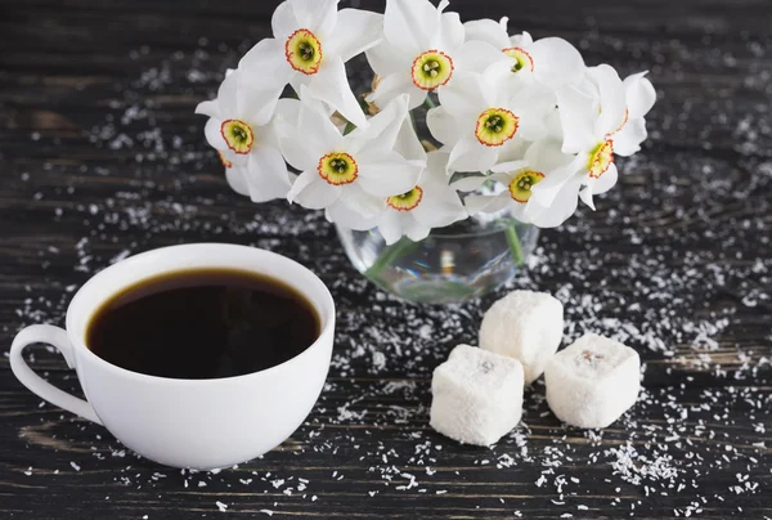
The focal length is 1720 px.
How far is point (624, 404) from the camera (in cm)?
69.4
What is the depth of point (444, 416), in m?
0.679
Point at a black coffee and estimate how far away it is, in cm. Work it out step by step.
Location: (202, 326)
Endpoints: (86, 331), (318, 318)
Span in pixels = √((318 − 86)² + (331 − 318)²) = 232 px
True span ≈ 9.0 cm
Distance from the camera = focal length × true span / span in pixels = 1720 × 9.0 / 232 = 66.7 cm
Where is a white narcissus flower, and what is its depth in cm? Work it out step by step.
Location: (587, 138)
Endpoints: (570, 198), (606, 66)
Span in pixels = √((606 − 570)² + (198 − 66)²) = 137 px
True span ≈ 5.3 cm
Distance from the camera = focal length × true span / span in pixels = 1720 × 5.3 / 137 = 66.5 cm
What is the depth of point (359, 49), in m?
0.654
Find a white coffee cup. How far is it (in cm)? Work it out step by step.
Location: (185, 403)
Endpoints: (10, 364), (324, 375)
Span in pixels = √((324 − 10)² + (375 − 364)²) = 314 px
True span ≈ 11.5 cm
Distance from the camera = focal length × true span / span in pixels = 1720 × 11.5 / 314 = 63.0 cm
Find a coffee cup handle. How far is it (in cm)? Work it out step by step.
Location: (39, 381)
Endpoints: (23, 330), (99, 424)
Span in pixels = √((99 − 23)² + (424 − 330)²) = 121 px
True span ≈ 4.6 cm
Distance from the camera = focal length × true span / span in pixels = 1720 × 4.6 / 121 = 65.4 cm
